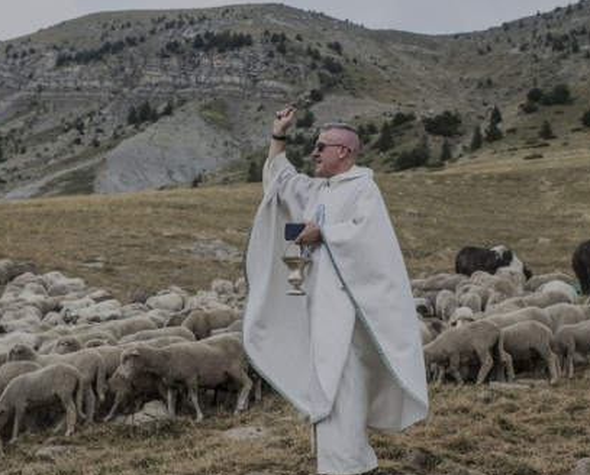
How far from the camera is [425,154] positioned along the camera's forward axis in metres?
71.0

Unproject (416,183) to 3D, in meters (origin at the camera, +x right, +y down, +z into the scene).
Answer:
(7.03, -3.14, 43.47)

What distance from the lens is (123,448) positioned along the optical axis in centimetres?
762

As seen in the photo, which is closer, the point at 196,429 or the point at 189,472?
the point at 189,472

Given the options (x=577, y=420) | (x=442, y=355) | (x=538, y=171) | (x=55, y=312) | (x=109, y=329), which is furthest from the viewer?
(x=538, y=171)

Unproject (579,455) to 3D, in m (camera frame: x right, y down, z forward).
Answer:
(2.48, 1.90, 6.51)

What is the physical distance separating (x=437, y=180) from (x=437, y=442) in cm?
3834

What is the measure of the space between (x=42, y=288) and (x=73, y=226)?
985 cm

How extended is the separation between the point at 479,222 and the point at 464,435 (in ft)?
94.0

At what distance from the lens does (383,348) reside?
17.0ft

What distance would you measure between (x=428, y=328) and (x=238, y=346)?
3.08 metres

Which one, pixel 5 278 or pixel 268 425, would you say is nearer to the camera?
pixel 268 425

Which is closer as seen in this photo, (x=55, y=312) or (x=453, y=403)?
(x=453, y=403)

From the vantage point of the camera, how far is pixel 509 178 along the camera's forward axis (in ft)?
145

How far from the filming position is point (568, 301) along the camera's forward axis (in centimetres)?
1338

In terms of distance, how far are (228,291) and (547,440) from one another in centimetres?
1173

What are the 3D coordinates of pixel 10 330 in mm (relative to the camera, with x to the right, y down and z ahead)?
(-4868, 1604, 12920)

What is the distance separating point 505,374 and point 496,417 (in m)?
2.44

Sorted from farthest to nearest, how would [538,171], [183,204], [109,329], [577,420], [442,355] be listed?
[538,171] > [183,204] > [109,329] > [442,355] > [577,420]

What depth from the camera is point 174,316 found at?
41.4 feet

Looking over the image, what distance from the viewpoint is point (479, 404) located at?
26.6 ft

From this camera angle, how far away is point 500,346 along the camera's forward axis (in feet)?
32.0

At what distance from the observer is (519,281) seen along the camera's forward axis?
1719cm
